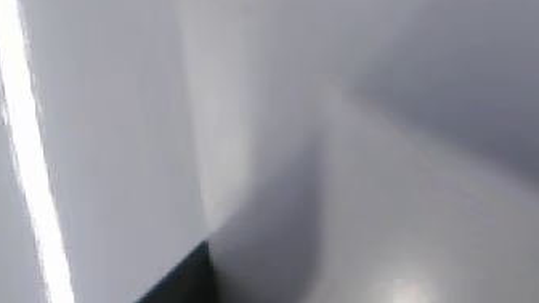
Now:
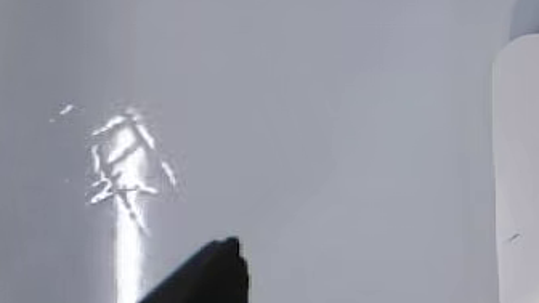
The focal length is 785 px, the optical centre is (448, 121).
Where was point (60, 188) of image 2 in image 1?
out of view
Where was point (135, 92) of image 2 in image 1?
out of view
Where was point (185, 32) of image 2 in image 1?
out of view
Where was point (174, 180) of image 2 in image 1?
out of view
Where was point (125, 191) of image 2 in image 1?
out of view
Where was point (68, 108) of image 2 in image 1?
out of view
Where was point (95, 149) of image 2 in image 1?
out of view
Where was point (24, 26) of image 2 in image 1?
out of view
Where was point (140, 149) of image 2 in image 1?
out of view
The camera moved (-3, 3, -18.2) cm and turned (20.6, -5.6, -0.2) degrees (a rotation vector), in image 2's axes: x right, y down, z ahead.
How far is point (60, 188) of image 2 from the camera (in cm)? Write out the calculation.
In image 1: out of view, so can't triangulate
Depth ≈ 35.2 cm
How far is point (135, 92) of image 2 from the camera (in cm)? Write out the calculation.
In image 1: out of view, so can't triangulate
Depth ≈ 34.2 cm
